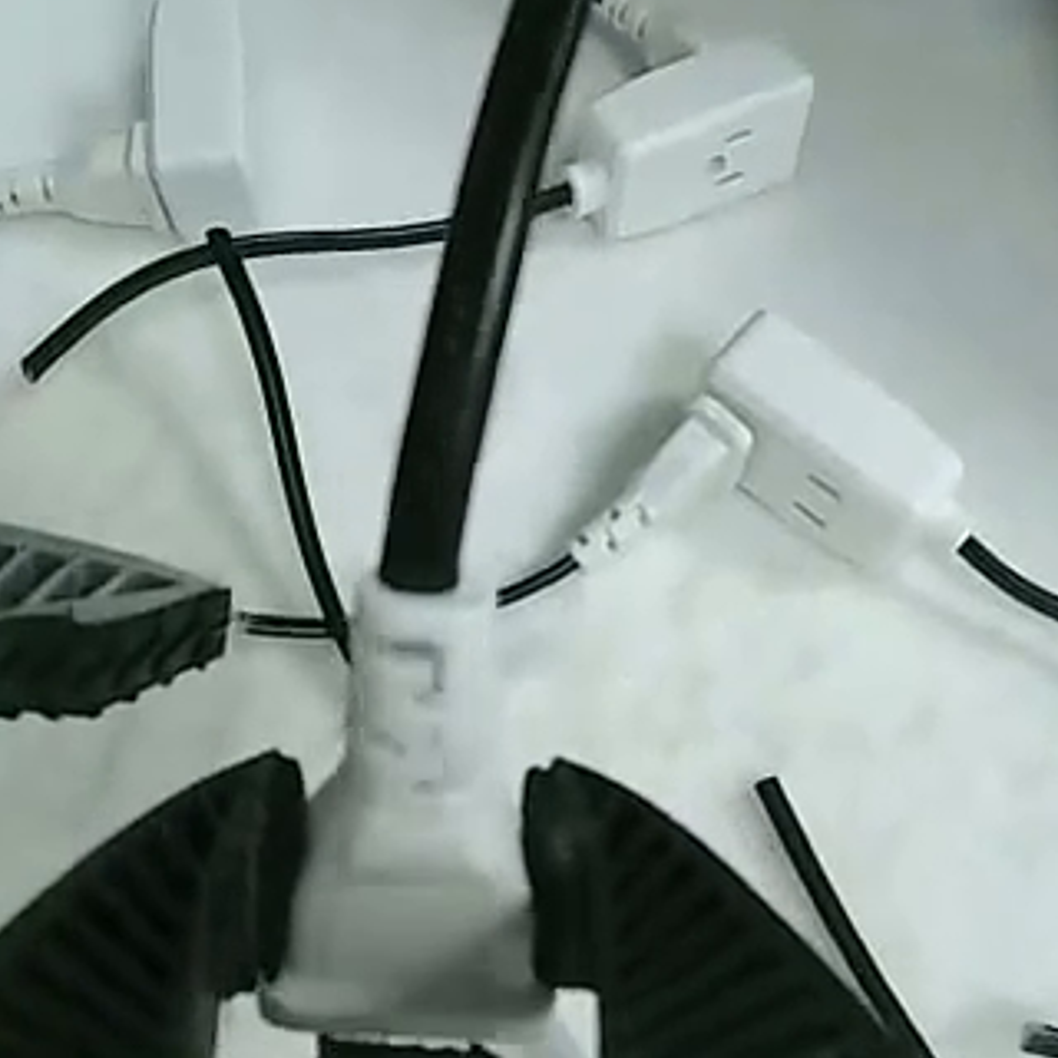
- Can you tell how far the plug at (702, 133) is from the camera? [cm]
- 32.4 cm
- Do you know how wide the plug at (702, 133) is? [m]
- 0.033 m
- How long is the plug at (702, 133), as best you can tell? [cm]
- 5.5 cm
